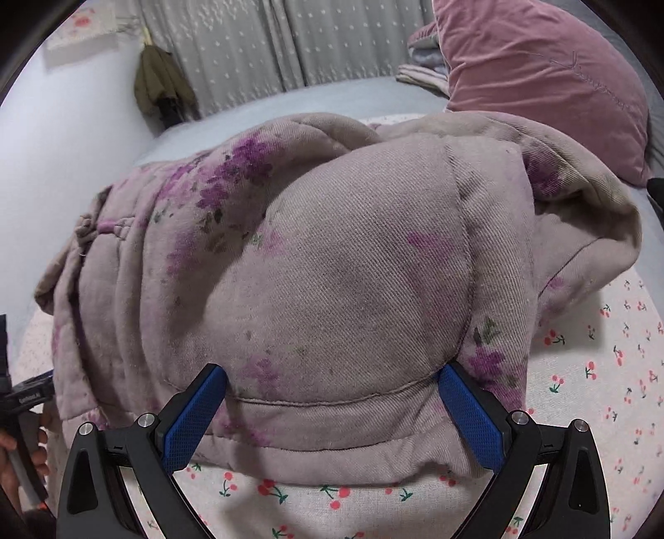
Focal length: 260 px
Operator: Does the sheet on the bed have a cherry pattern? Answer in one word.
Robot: Yes
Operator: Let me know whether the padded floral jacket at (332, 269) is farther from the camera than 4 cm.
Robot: yes
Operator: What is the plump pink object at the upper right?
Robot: It is a pink pillow or cushion.
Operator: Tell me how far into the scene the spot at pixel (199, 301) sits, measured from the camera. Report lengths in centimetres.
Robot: 9.5 cm
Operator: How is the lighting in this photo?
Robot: Soft, fairly even indoor light.
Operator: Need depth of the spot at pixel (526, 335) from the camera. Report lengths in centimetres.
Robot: 6.7 cm
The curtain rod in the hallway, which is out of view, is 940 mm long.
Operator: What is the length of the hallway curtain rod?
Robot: The hallway curtain rod is 940 mm long.
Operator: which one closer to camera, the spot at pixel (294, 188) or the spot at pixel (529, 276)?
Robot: the spot at pixel (529, 276)
